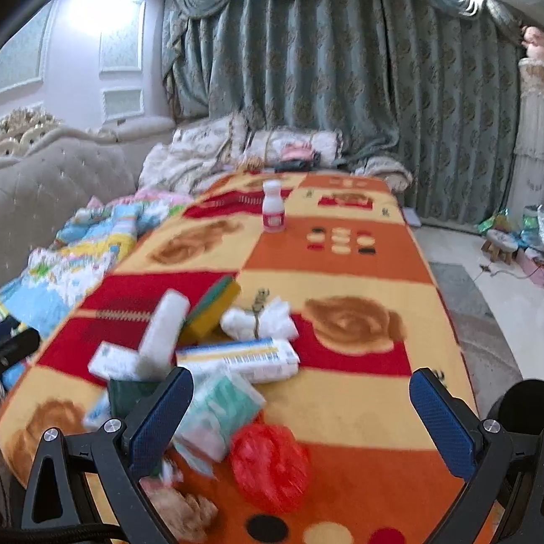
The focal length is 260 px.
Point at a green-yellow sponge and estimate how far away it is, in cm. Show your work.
Position in the image: (214, 308)
Opposite edges: (197, 303), (219, 321)
Apparent size = sqrt((219 - 197)^2 + (321 - 303)^2) = 28 px
Real size: about 3.2 cm
Distance from the camera = focal length * real size / apparent size = 260 * 3.2 / 28 = 29.7 cm
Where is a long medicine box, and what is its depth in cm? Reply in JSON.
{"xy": [239, 360], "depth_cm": 25.7}
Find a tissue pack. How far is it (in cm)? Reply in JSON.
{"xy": [218, 414], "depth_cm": 19.1}
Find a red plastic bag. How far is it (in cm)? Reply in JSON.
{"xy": [270, 465], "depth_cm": 14.2}
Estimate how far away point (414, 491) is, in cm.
15.9
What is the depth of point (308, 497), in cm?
16.6
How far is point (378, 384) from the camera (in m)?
0.25
